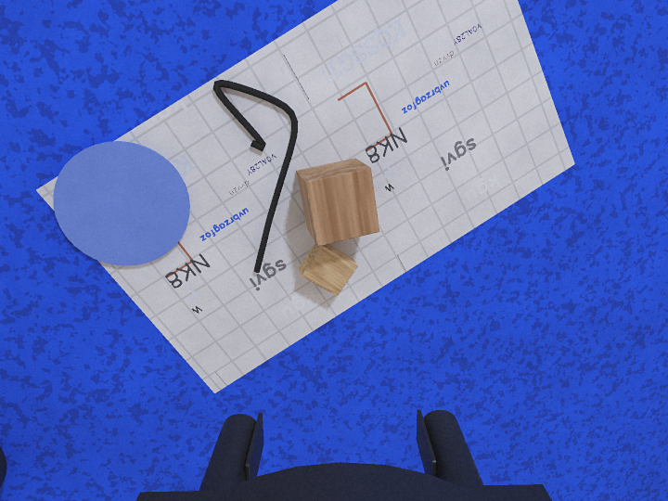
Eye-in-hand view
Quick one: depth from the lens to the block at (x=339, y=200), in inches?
14.1
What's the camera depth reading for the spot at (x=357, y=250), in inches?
16.6
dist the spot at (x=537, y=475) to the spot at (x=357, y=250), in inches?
14.1
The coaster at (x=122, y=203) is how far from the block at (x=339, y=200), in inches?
6.2
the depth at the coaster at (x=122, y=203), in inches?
14.3
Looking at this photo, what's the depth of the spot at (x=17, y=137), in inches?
13.3
